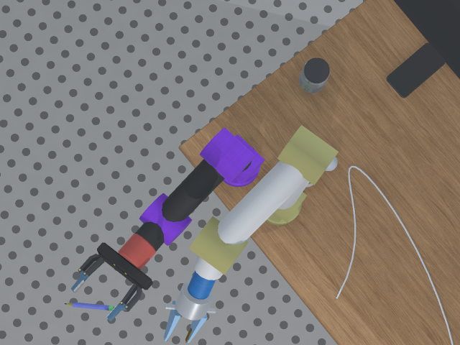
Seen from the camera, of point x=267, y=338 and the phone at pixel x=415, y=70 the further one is point x=267, y=338.
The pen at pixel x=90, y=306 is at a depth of 3.07 m.
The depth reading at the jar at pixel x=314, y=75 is 3.35 m.
